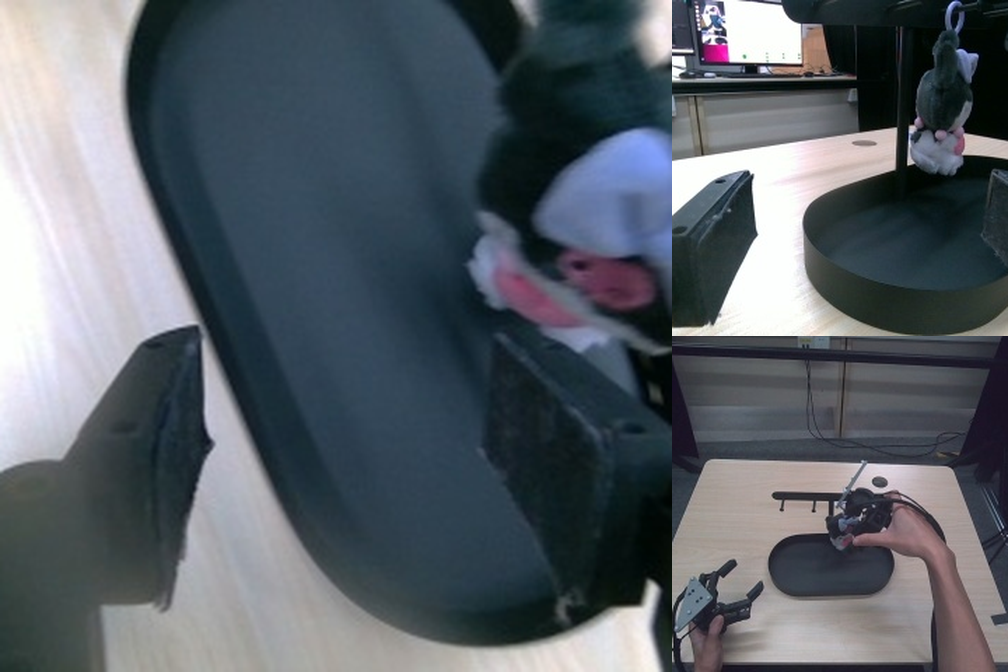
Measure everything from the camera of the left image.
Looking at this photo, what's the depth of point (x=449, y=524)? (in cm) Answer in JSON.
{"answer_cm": 24.9}
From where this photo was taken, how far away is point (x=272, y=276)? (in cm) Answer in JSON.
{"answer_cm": 25.3}
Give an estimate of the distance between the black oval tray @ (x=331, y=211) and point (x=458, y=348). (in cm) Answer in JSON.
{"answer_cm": 7.6}
